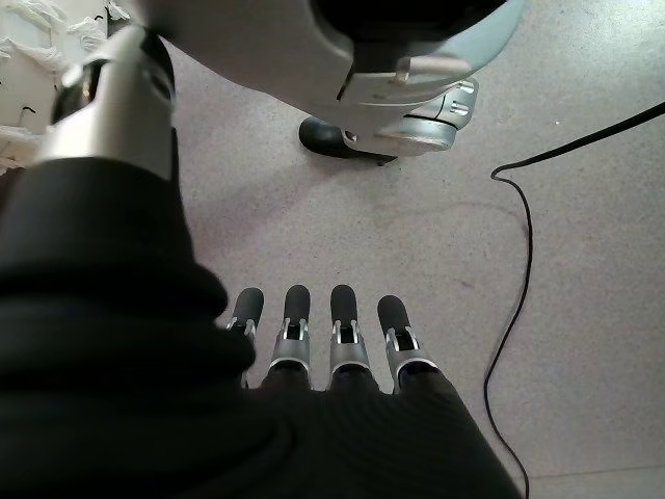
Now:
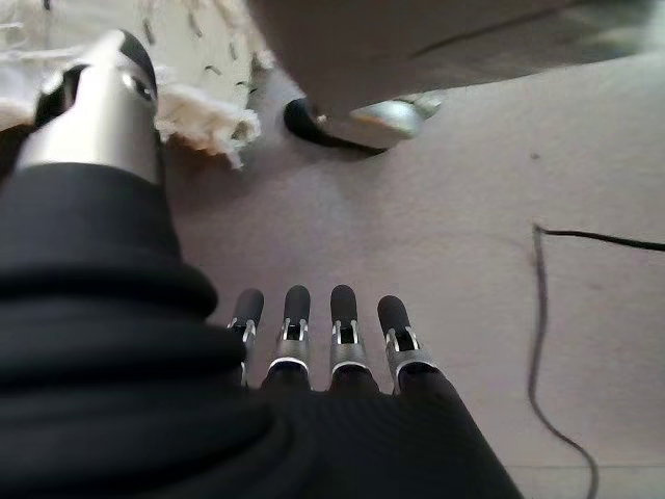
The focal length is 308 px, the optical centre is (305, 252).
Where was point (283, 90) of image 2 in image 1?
hidden
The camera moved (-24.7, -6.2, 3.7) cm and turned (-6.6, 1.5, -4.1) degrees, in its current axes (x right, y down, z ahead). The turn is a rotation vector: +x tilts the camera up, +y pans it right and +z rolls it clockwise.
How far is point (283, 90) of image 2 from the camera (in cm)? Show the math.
Same point in image 1: hidden, so can't triangulate
Estimated depth ≈ 54.5 cm
